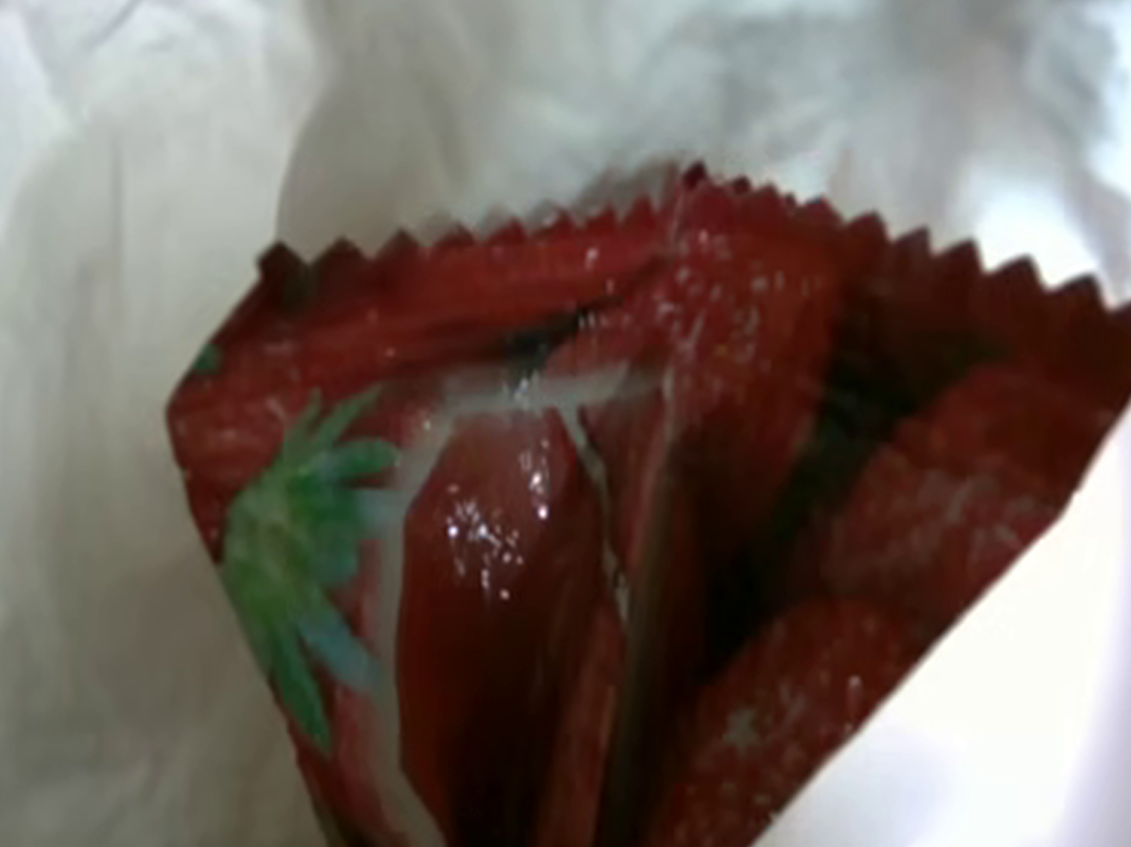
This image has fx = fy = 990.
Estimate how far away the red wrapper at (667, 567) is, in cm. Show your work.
Real size ≈ 6.1 cm
Opposite edges: (325, 256), (853, 735)
Size in pixels = √((853 - 325)² + (735 - 256)²) = 713 px
Distance from the camera = focal length · real size / size in pixels = 990 · 6.1 / 713 = 8.5 cm
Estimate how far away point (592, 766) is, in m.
0.081
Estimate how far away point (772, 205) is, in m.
0.085
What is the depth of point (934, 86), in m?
0.083
